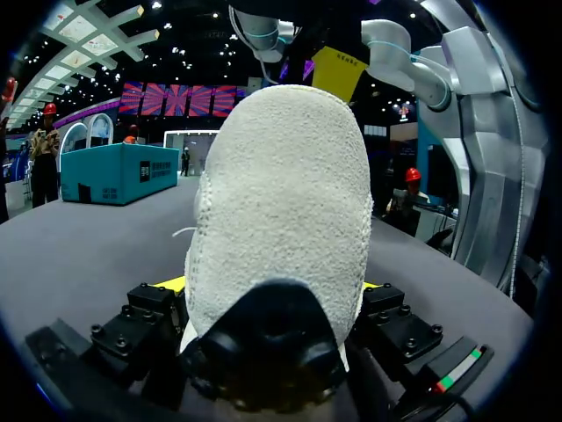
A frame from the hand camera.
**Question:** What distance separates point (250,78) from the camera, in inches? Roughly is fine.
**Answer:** 188 in from the camera.

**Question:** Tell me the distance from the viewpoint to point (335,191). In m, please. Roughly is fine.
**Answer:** It's roughly 0.06 m from the lens.

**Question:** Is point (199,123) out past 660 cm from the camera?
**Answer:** No

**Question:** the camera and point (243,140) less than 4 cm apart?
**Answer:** No

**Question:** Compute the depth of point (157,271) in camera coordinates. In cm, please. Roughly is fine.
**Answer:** Roughly 14 cm.

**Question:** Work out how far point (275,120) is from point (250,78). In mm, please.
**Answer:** approx 6316 mm

